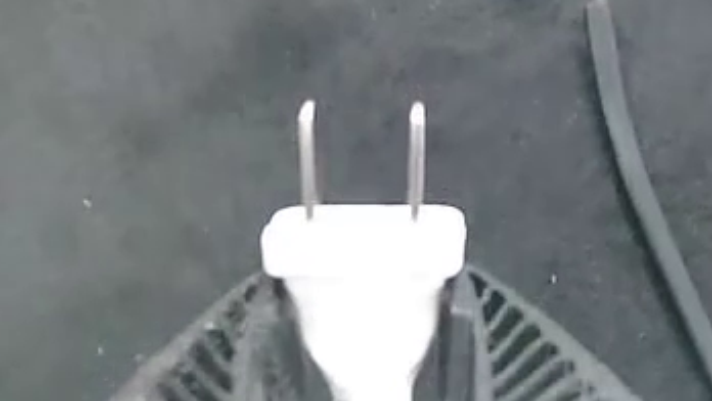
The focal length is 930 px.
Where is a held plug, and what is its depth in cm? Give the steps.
Pixel: (363, 248)
Edges: (265, 266), (438, 316)
Size in the image = √((438 - 265)² + (316 - 266)²) = 180 px
True size ≈ 2.3 cm
Depth = focal length · true size / size in the image = 930 · 2.3 / 180 = 11.9 cm
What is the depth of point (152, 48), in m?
0.191
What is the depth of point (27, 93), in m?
0.187
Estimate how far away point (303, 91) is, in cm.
18.9
